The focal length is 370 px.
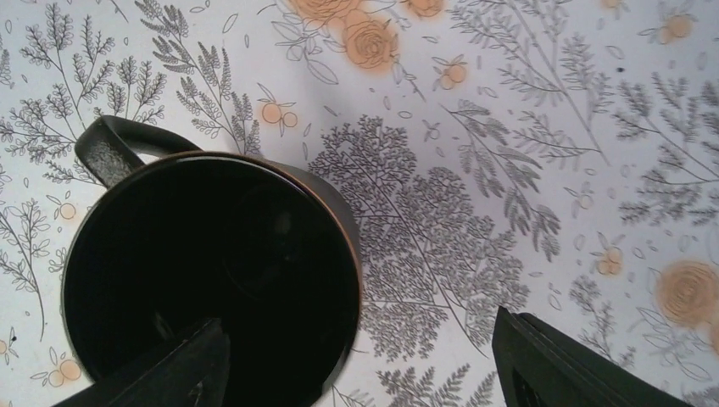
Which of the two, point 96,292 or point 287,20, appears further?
point 287,20

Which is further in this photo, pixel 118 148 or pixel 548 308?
pixel 548 308

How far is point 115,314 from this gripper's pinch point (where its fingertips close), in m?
0.079

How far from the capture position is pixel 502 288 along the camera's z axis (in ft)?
0.703

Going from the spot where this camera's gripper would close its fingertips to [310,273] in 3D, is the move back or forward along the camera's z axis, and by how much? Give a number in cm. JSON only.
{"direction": "forward", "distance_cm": 10.7}

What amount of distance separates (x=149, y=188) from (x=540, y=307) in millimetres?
211

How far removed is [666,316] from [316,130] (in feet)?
0.776

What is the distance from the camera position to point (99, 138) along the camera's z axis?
11.7 cm

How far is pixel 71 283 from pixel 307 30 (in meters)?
0.168

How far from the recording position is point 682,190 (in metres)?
0.213

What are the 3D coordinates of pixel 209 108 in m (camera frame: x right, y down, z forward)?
(-0.086, -0.055, 0.206)

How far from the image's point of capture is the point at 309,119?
8.15 inches

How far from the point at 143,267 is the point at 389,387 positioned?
0.511 feet

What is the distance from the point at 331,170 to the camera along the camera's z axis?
0.209 m

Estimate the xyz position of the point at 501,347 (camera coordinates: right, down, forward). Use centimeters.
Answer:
(3.8, 3.8, 9.7)

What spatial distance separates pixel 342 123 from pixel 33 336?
219 mm

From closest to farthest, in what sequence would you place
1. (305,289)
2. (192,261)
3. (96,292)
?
(96,292) < (192,261) < (305,289)

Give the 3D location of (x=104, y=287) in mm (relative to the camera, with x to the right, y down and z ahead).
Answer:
(-77, 24, 108)

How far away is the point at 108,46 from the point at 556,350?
0.831 feet

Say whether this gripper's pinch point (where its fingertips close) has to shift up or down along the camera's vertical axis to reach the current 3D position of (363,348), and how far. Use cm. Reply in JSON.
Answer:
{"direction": "down", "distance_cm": 5.0}

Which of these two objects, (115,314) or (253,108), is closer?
(115,314)

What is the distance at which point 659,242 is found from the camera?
0.214 m

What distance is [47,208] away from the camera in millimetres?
207

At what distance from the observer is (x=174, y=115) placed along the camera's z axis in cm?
20.6

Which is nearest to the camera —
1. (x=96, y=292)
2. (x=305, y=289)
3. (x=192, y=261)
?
(x=96, y=292)

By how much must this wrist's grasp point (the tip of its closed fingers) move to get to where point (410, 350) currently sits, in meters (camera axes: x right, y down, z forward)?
(0.027, 0.051, 0.120)

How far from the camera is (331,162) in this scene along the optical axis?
20.9 centimetres
